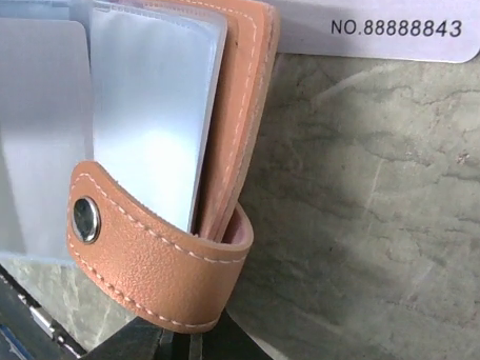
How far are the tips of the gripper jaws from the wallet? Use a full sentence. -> The wallet sits 0.060 m from the gripper's fingertips.
